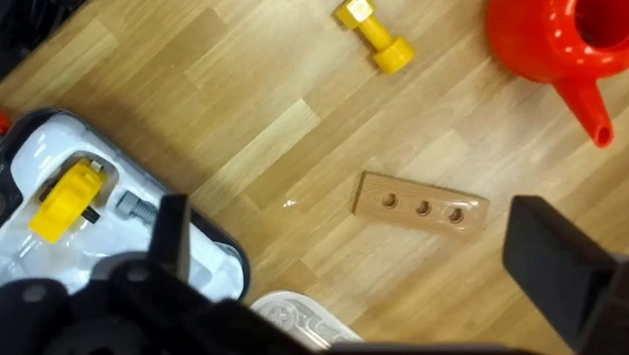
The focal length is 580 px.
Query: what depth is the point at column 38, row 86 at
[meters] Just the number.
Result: 0.444
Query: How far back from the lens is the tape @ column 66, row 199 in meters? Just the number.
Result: 0.404
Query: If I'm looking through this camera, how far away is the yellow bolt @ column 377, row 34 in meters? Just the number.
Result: 0.470
